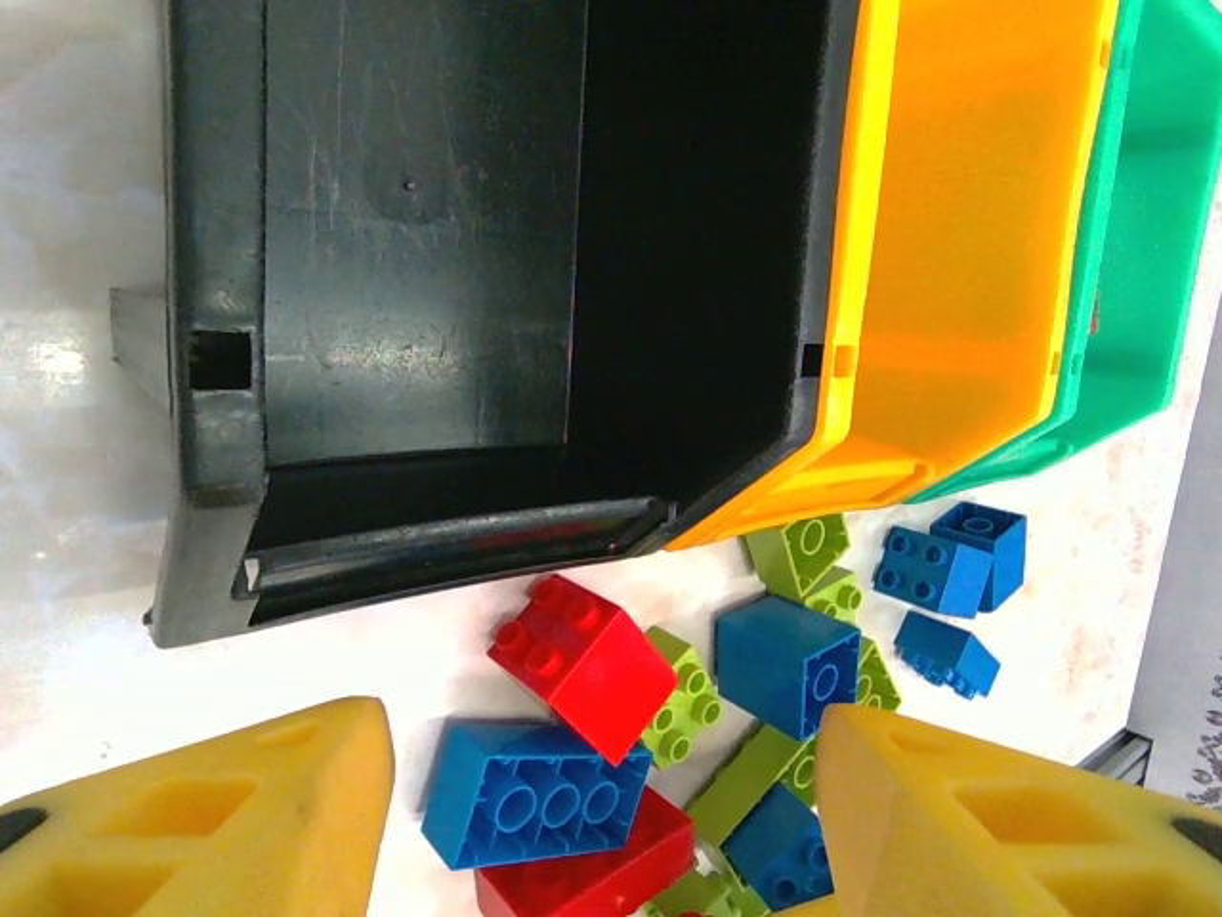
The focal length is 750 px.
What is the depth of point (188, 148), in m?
0.08
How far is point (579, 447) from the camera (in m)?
0.21
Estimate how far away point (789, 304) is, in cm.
15.5
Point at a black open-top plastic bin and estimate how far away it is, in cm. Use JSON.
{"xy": [503, 249], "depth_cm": 19.2}
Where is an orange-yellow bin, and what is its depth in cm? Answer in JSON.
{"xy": [944, 316], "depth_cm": 25.1}
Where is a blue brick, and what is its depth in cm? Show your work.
Location: (520, 793)
Edges: (536, 723), (536, 858)
Size in pixels = 858 - 723 = 135 px
Physical size: about 3.7 cm
Distance from the camera = focal length * physical size / size in pixels = 750 * 3.7 / 135 = 20.6 cm
